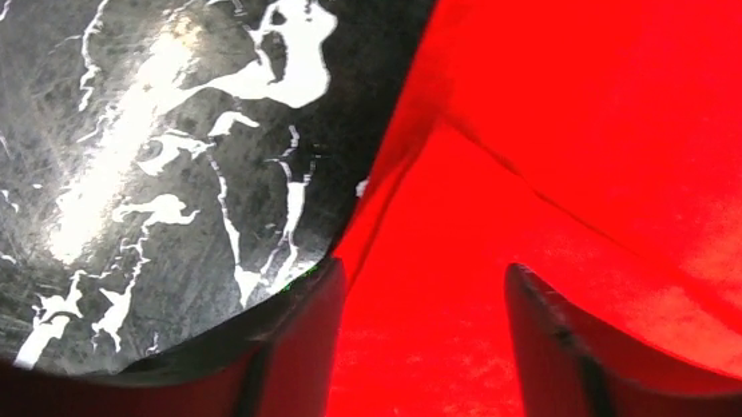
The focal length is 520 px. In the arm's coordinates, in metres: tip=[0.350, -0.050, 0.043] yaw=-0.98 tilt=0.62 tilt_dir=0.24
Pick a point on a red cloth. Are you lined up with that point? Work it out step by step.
Red cloth: at (625, 119)
Spot straight below the gripper: (401, 242)
Error right in the image: about 0.081 m
Error up in the image: about 0.041 m
Image right, in the arm's axes = (cos(yaw), sin(yaw)) = (cos(-0.98), sin(-0.98)) = (0.557, -0.830)
Image up, in the arm's axes = (-sin(yaw), cos(yaw)) = (0.830, 0.557)
Move = error right * image right + error up * image up = 0.081 * (0.557, -0.830) + 0.041 * (0.830, 0.557) = (0.079, -0.044) m
Target = tip + move = (0.350, -0.050) + (0.079, -0.044) = (0.429, -0.094) m
Distance to move = sqrt(0.079^2 + (-0.044)^2) = 0.090 m
Lined up (within 0.02 m)? 0.090 >= 0.02, so no
